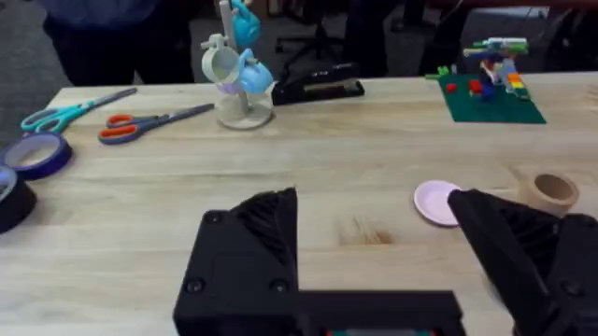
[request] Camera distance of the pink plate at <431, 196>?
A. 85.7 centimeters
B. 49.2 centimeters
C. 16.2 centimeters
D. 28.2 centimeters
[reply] B. 49.2 centimeters
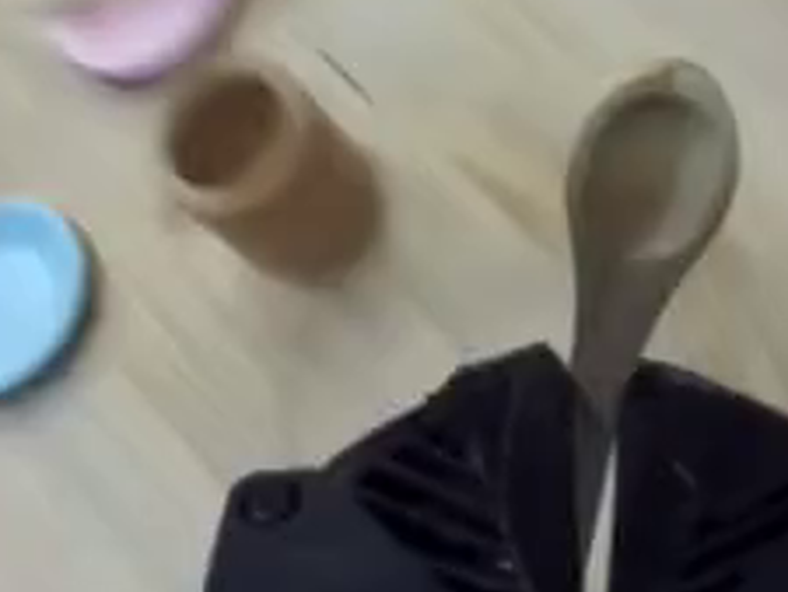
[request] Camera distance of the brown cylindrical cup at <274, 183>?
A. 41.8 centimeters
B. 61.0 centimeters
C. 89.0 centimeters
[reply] A. 41.8 centimeters
